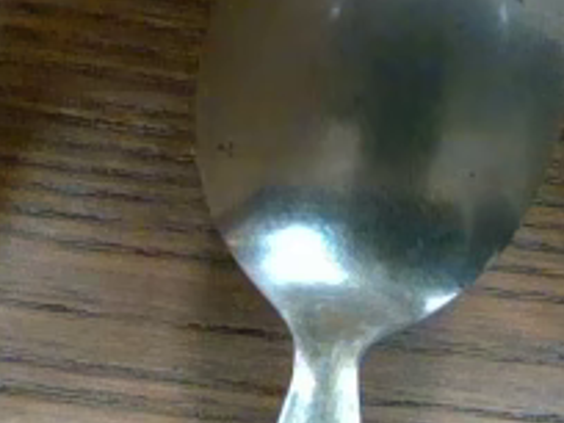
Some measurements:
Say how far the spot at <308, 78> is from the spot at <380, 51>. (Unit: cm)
0.6 centimetres.

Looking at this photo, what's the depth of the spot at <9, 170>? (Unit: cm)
8.5 centimetres.

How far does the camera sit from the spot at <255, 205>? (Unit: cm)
7.1 centimetres.

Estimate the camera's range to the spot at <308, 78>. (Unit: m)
0.067 metres.

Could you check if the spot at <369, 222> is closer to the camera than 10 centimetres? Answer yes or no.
Yes.

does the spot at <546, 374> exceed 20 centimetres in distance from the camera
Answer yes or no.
No.

